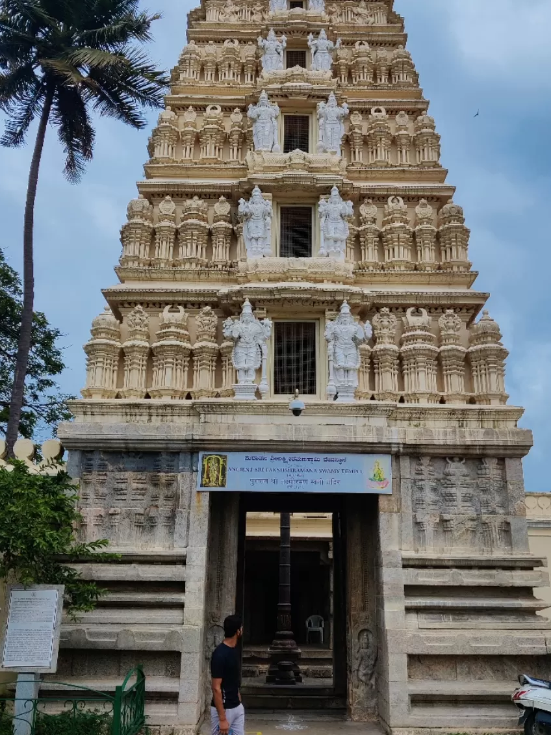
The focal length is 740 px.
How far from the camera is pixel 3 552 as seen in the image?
34.1 ft

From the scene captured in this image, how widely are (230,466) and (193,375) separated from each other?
2.39m

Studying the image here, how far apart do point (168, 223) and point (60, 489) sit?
22.1ft

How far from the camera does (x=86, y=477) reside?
13.2 metres

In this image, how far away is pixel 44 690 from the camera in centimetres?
1148

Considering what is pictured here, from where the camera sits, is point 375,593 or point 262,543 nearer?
point 375,593

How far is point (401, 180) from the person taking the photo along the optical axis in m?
16.6

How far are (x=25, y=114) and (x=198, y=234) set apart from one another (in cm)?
885

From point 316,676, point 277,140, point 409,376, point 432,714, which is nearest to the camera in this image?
point 432,714

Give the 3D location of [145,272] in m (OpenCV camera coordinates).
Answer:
(-2.69, -1.98, 15.36)

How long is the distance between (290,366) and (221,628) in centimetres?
503

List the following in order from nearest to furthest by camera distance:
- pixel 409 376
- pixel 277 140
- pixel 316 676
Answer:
pixel 409 376 → pixel 277 140 → pixel 316 676

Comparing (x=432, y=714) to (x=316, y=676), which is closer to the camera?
(x=432, y=714)

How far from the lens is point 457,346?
14386mm

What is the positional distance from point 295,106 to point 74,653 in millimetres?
12642

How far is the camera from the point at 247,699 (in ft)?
49.3

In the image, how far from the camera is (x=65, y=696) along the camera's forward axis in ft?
37.1

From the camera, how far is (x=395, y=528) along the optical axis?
12.8 metres

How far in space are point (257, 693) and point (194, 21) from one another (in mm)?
16786

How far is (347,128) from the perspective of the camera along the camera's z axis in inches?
678

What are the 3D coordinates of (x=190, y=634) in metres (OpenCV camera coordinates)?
(-1.33, 4.17, 11.93)

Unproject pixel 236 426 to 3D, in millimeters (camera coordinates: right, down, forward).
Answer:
(-671, 1022, 13025)

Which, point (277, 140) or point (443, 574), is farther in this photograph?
point (277, 140)
